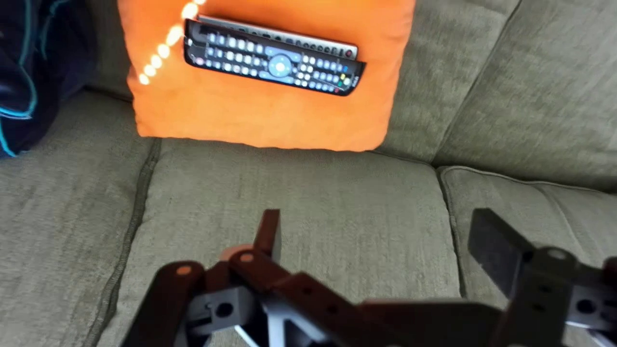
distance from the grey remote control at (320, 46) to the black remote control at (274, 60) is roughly 6.3 centimetres
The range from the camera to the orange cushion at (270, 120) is 47.9 centimetres.
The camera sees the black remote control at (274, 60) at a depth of 38.9 centimetres.
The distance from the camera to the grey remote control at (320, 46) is 41.6 centimetres.
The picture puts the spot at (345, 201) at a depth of 60.2 centimetres.
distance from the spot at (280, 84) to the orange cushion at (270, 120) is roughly 7.5 centimetres
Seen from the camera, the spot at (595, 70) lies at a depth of 68.6 centimetres.
